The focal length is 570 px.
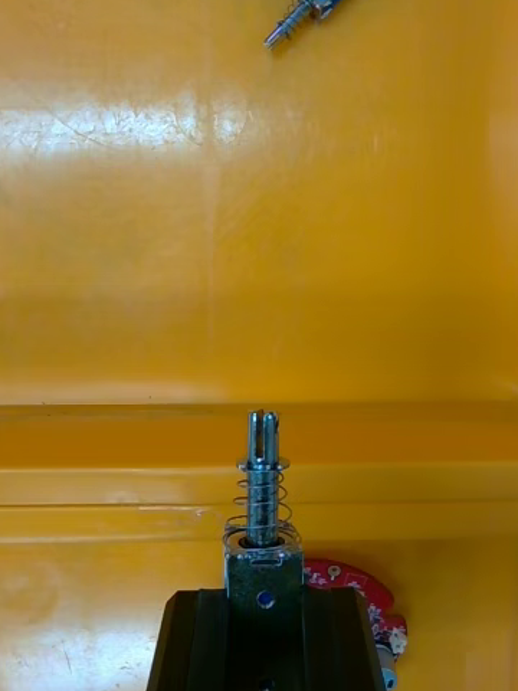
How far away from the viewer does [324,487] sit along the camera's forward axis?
0.210m

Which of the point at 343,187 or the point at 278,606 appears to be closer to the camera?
the point at 278,606

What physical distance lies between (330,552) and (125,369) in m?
0.135

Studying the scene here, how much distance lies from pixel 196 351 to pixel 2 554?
144mm

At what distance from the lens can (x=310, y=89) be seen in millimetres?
245

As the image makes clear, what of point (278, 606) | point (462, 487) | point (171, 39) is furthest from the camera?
point (171, 39)

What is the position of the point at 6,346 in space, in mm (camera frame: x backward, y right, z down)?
(-266, -118, 0)

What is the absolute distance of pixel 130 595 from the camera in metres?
0.288

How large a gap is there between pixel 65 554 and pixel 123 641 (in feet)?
0.181

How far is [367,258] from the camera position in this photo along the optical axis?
258 millimetres

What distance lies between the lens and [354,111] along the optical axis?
0.246m

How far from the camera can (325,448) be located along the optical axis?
8.79 inches

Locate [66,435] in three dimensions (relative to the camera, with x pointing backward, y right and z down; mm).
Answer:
(-240, -81, 38)

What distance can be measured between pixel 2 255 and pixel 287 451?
157 mm

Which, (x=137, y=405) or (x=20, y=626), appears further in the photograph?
(x=20, y=626)

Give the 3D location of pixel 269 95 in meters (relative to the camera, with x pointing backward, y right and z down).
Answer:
(-0.245, 0.005, -0.109)

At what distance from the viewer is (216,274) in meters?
0.260

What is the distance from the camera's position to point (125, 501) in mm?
211

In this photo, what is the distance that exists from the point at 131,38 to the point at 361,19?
0.099 metres

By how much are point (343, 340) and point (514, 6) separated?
0.533 feet

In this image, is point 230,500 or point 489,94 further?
point 489,94

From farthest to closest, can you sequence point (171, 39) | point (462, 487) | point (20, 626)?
point (20, 626) → point (171, 39) → point (462, 487)

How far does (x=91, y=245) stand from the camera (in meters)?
0.257
